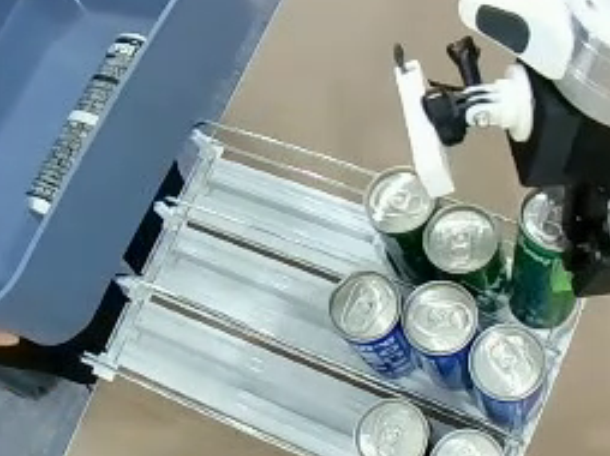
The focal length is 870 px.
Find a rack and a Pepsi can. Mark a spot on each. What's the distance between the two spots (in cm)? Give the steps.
Rack: at (224, 330), depth ≈ 75.4 cm
Pepsi can: at (507, 358), depth ≈ 55.3 cm
Gap across the image ≈ 20.6 cm
Depth gap = 75.4 - 55.3 = 20.1 cm
Distance = sqrt(gap across the image^2 + depth gap^2) = sqrt(20.6^2 + 20.1^2) = 28.8 cm
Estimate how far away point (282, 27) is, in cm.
82.0
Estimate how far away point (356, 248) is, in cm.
74.3
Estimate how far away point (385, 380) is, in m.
0.710
